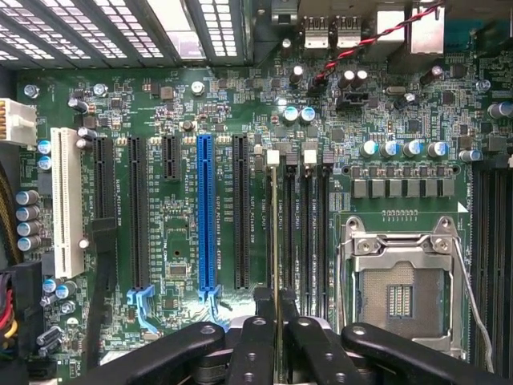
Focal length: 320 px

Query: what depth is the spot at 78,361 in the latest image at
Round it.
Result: 8 inches
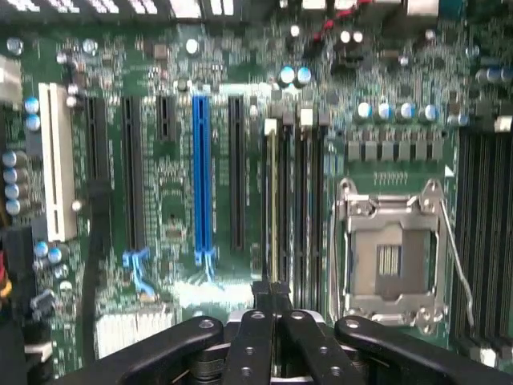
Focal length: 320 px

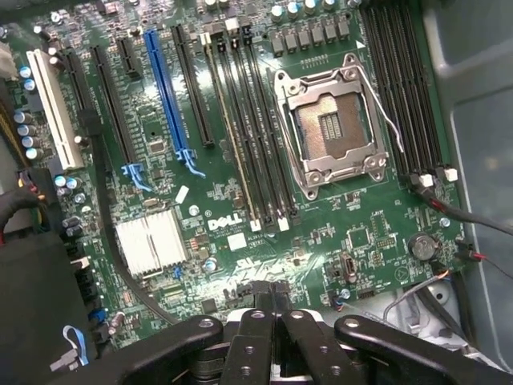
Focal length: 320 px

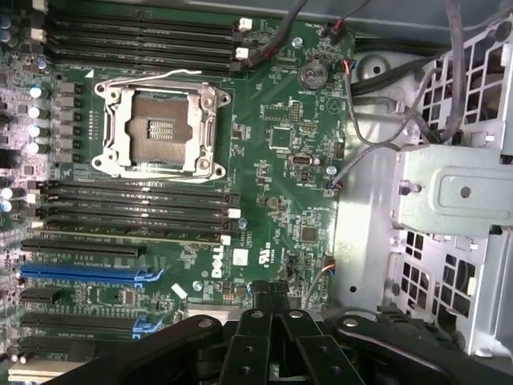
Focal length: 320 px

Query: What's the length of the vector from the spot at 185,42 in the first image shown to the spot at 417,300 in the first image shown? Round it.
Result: 8 inches
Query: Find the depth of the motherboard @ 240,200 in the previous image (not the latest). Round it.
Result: 10 inches
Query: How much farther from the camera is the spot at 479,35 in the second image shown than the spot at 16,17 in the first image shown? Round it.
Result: 2 inches
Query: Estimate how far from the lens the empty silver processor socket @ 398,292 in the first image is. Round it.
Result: 7 inches
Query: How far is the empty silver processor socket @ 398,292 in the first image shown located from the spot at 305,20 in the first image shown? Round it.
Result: 7 inches
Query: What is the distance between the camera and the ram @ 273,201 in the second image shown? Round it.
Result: 8 inches
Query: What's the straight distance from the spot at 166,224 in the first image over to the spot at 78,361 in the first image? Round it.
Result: 4 inches
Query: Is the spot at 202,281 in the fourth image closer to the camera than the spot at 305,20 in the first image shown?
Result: No
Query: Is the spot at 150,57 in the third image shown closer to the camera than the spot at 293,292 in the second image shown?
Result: No
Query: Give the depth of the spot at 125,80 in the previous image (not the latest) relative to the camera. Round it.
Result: 9 inches
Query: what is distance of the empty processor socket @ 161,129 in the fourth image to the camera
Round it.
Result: 10 inches
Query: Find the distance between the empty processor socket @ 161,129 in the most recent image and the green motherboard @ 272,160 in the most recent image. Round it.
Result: 4 inches
